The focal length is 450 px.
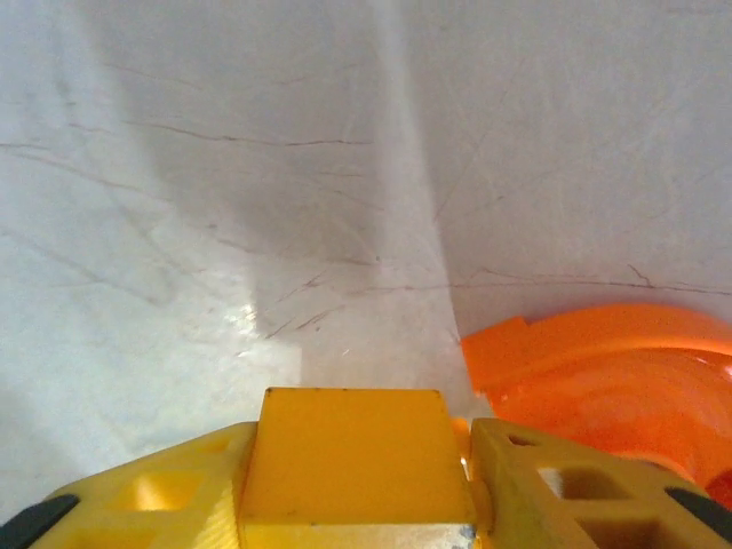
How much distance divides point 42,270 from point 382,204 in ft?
0.27

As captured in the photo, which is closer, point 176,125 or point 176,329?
point 176,125

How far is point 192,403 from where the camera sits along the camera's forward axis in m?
0.12

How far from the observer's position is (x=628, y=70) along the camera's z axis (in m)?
0.08

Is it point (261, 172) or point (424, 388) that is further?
point (424, 388)

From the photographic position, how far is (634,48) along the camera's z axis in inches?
3.18

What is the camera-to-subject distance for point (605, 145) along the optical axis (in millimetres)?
88

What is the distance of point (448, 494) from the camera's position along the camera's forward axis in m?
0.08

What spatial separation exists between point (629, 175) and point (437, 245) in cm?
4.1

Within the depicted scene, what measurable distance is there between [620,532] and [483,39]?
0.265 ft

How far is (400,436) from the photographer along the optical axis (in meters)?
0.09

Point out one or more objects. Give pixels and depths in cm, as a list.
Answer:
- yellow lego [349, 452]: 8.6 cm
- orange arch [606, 355]: 9.3 cm

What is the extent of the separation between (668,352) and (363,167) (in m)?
0.07

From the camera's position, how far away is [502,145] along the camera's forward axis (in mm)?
89

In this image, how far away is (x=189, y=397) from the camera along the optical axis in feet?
0.39

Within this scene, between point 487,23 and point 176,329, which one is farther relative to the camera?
point 176,329

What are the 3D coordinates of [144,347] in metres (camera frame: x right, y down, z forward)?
(-0.055, 0.018, 0.114)

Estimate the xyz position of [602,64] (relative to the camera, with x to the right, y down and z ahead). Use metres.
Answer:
(0.045, -0.039, 0.082)
